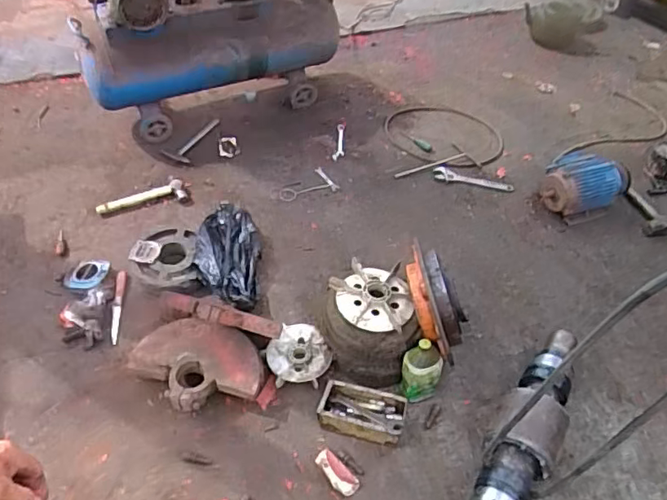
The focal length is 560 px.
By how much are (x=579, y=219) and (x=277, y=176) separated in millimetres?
1099

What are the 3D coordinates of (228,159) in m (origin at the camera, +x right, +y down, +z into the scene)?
(-0.394, -0.341, 2.104)

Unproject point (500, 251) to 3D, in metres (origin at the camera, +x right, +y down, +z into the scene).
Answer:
(0.560, 0.004, 1.880)

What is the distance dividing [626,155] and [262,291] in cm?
166.8

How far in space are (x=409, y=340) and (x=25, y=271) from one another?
3.904 ft

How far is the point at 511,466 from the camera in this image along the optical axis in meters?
1.267

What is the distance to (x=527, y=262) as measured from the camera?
1864 millimetres

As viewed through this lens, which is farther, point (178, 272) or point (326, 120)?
point (326, 120)

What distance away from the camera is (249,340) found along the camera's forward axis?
1.526 m

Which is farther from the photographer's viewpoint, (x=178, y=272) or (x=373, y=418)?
(x=178, y=272)

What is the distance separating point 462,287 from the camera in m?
1.785

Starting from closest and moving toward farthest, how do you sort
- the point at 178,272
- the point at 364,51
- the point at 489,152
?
the point at 178,272
the point at 489,152
the point at 364,51

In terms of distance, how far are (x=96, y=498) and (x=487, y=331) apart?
1.123 metres

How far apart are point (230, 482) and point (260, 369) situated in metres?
0.289

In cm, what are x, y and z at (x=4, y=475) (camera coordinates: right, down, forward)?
(-29.4, 20.1, 50.0)

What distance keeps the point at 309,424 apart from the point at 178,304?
0.498m

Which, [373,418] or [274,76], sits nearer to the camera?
[373,418]

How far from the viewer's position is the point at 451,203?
1996 millimetres

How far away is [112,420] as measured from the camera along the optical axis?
4.626 feet

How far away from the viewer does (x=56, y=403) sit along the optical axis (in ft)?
4.746

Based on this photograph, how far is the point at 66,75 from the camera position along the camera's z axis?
93.07 inches

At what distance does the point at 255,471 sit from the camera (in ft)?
4.446

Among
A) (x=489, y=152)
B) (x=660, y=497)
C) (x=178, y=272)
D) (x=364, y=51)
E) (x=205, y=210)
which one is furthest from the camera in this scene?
(x=364, y=51)
